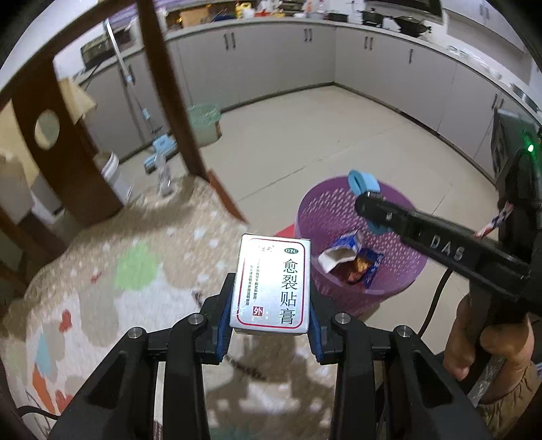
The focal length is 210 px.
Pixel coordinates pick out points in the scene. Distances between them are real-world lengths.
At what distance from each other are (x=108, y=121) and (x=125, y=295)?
1.390 metres

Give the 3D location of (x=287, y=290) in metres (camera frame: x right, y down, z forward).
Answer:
(0.007, 0.029, 0.088)

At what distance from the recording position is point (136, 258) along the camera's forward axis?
0.259 metres

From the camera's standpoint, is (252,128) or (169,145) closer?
(169,145)

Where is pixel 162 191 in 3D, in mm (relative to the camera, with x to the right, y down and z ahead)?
(-188, -60, 327)

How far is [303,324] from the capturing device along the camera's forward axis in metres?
0.080

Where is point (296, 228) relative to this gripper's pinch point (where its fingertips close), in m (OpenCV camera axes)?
(0.035, -0.030, 0.143)

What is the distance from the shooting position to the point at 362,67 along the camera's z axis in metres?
1.410

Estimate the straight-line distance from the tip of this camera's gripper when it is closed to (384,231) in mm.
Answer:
103

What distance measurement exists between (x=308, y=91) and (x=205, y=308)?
2149 millimetres

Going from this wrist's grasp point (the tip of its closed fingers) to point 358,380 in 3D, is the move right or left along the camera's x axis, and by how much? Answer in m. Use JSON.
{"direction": "right", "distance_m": 0.026}

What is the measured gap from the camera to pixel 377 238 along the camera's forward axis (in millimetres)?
396

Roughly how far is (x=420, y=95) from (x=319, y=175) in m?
1.302

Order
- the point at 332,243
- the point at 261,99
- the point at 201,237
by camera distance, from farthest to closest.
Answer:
the point at 261,99, the point at 332,243, the point at 201,237

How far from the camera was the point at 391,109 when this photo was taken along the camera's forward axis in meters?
1.486

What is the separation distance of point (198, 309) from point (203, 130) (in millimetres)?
1152

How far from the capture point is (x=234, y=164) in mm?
1061

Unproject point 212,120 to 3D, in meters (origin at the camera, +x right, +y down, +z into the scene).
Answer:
(-0.338, -0.614, 1.079)

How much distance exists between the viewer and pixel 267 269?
9.2 cm

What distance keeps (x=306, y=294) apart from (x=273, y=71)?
187.9cm

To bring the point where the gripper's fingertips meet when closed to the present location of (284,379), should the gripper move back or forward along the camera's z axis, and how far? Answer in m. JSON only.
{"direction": "forward", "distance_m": 0.027}

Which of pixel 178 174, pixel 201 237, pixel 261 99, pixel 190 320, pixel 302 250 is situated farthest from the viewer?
pixel 261 99

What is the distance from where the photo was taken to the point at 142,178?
1.071 metres

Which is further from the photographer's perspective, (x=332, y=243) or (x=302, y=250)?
(x=332, y=243)

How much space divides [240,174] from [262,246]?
957 mm

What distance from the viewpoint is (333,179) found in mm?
336

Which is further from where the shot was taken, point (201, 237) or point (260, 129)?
point (260, 129)
